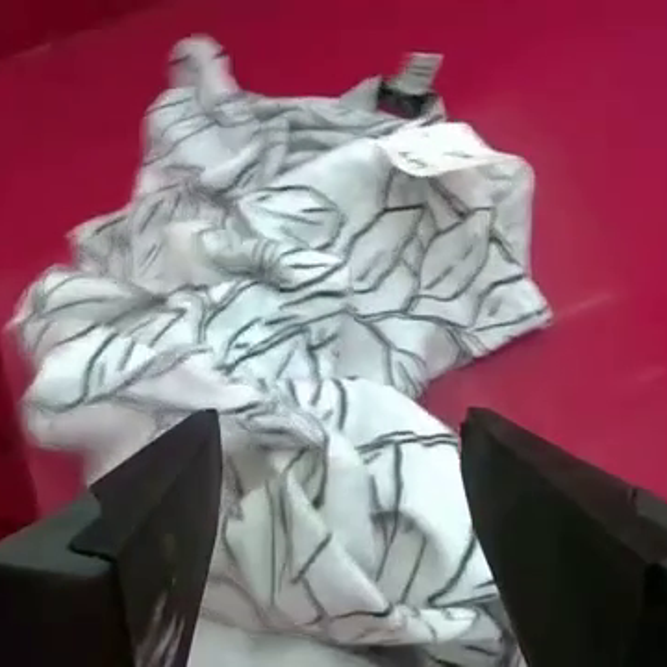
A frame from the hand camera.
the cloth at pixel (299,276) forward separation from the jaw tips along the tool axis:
8.0 cm
